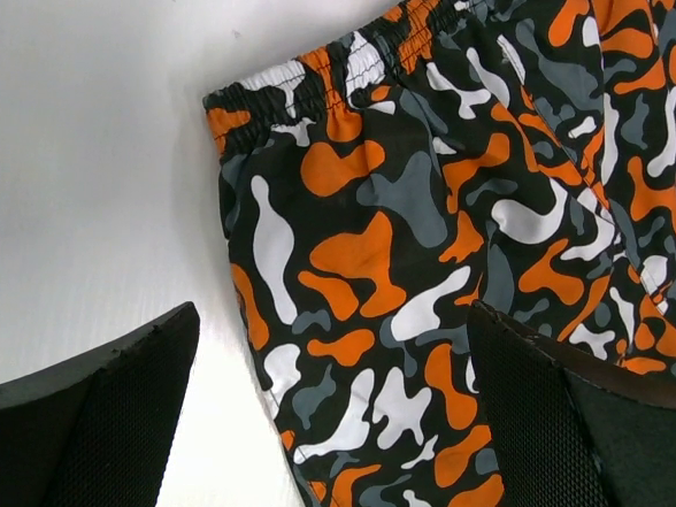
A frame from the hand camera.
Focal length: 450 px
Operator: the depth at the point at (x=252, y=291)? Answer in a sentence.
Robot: Looking through the camera, the point at (x=252, y=291) is about 7.5 in away.
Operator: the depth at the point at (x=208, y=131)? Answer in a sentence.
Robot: Looking through the camera, the point at (x=208, y=131) is about 7.8 in away.
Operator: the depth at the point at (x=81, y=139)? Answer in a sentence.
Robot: Looking through the camera, the point at (x=81, y=139) is about 7.0 in away.
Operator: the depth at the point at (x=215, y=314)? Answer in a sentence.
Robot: Looking through the camera, the point at (x=215, y=314) is about 8.2 in away.
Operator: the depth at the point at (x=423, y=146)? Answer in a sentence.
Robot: Looking through the camera, the point at (x=423, y=146) is about 8.4 in away.
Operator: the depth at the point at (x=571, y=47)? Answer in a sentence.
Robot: Looking through the camera, the point at (x=571, y=47) is about 9.7 in away.
